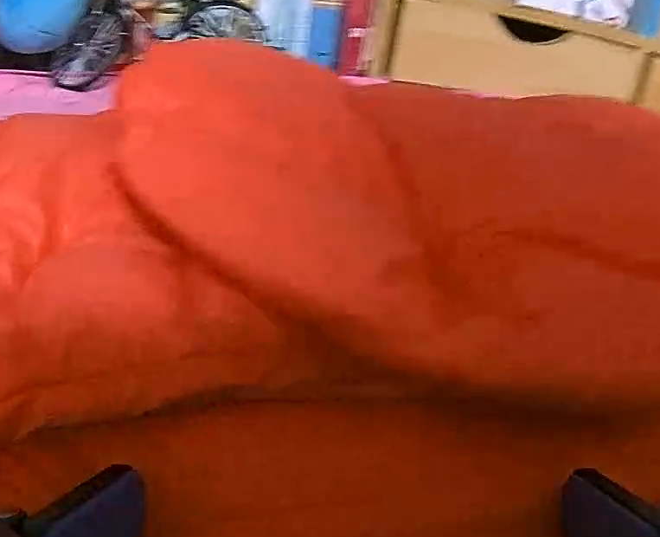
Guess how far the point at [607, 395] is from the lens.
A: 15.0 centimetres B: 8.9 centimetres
A
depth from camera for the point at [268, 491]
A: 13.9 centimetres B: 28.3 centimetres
A
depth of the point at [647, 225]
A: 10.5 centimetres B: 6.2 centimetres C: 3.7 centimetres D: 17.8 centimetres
D
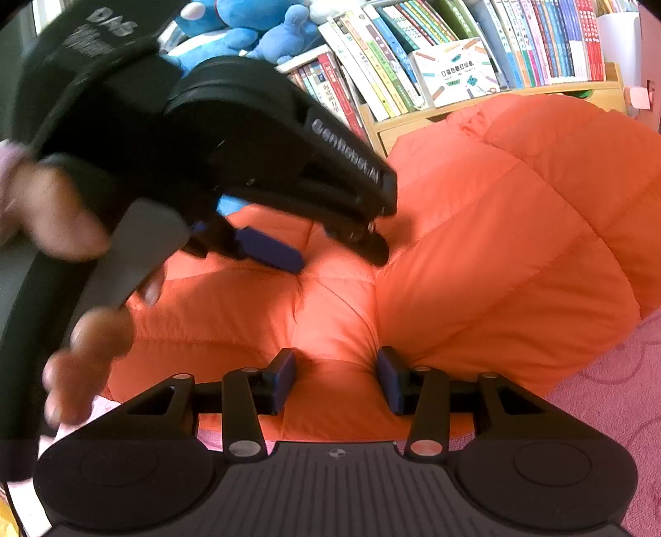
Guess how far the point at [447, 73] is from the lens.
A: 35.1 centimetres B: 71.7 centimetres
A
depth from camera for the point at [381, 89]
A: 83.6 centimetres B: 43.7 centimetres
B
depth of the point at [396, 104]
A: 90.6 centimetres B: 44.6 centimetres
B
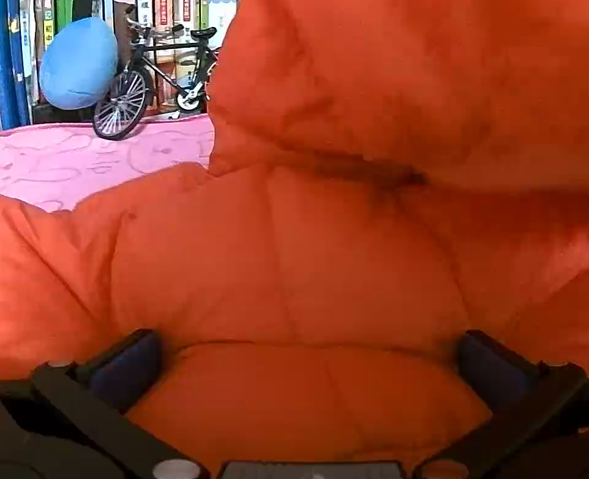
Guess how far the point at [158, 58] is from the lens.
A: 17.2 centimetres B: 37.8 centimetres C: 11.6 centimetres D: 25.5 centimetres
B
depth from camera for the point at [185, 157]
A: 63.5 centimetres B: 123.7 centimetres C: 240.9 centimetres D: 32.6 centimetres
D
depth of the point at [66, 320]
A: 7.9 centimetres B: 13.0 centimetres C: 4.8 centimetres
B
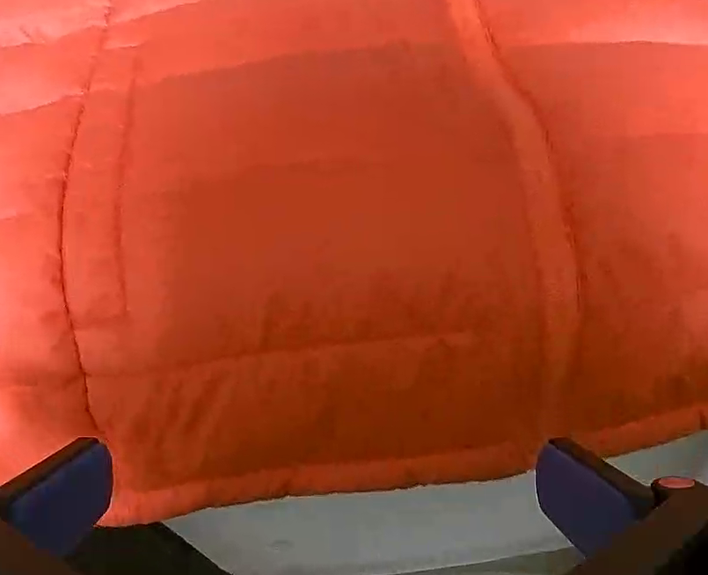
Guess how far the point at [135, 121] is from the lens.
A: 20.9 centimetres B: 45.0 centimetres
A
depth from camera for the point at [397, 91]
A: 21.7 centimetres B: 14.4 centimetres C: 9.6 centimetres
A
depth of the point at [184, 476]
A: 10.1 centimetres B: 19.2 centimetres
B
